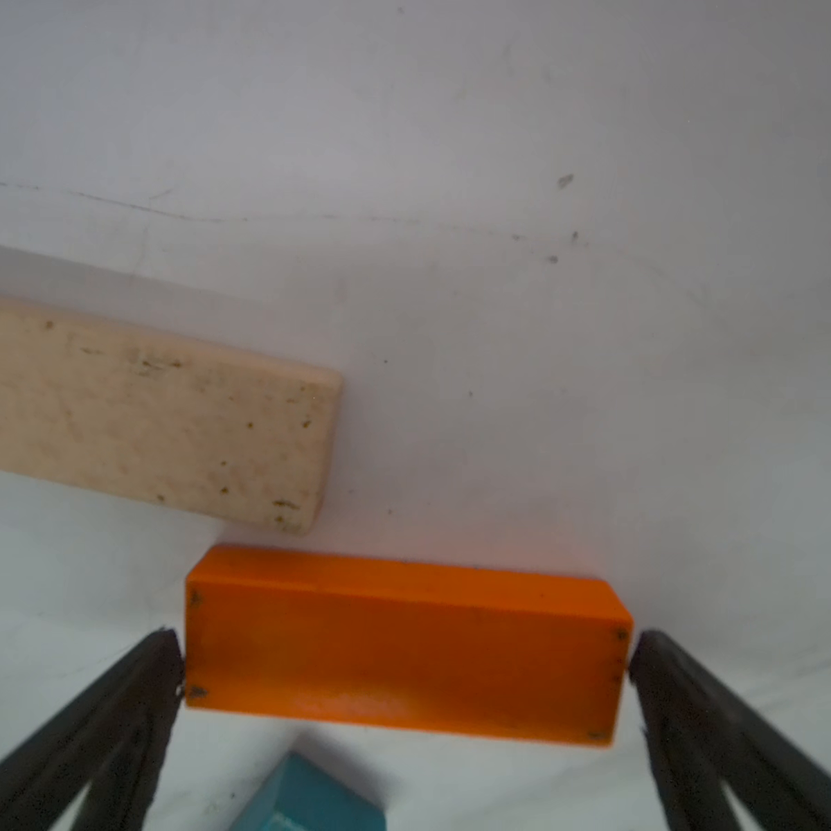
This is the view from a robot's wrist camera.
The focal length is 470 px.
What's the biggest dimension of the orange block at (x=318, y=636)?
Answer:
approximately 88 mm
